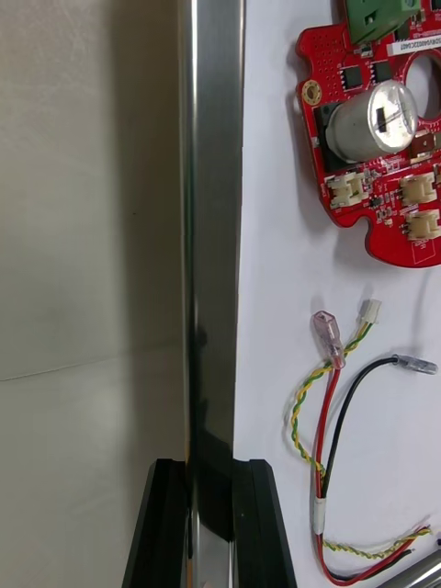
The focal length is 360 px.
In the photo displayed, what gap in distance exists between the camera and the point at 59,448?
123mm

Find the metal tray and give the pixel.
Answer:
[212, 230]

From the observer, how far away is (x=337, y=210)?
0.141 metres

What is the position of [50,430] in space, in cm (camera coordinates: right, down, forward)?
(-5.4, 4.6, 12.0)

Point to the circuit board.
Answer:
(377, 139)

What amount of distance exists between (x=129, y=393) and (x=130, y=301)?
0.034 m

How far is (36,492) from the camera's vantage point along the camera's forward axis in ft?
0.410

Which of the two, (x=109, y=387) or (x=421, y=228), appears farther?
(x=421, y=228)

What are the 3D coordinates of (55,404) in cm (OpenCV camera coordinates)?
(-5.1, 3.6, 11.8)

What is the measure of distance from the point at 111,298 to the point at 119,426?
48 mm

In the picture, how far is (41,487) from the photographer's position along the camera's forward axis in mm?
125

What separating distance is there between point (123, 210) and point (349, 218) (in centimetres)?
8.6

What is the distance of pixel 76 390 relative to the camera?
11.9cm

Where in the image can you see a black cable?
[343, 416]

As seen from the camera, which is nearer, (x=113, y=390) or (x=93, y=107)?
(x=93, y=107)

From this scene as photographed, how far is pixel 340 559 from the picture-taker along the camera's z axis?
220 millimetres

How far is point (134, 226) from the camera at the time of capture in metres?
0.113

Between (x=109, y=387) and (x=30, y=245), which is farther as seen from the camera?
(x=109, y=387)

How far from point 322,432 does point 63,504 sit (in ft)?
0.400

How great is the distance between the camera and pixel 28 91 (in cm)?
9.3
